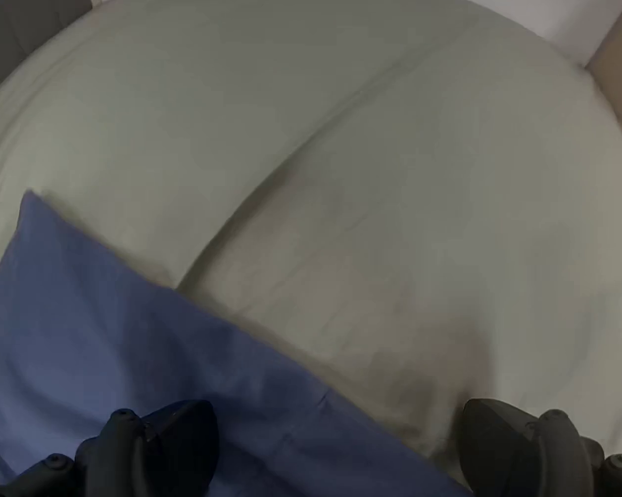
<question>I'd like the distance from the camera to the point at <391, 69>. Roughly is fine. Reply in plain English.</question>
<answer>Roughly 150 millimetres from the viewpoint.</answer>
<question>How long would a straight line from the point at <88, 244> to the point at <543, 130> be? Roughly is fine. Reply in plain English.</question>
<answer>About 267 millimetres apart.</answer>
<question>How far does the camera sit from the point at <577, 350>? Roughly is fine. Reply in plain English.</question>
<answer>It's about 78 millimetres away.</answer>
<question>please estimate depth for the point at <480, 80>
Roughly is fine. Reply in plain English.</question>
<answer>Depth: 155 millimetres.</answer>
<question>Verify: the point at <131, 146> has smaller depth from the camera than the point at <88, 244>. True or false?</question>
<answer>false</answer>
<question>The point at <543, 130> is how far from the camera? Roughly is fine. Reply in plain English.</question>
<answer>The depth is 138 millimetres.</answer>
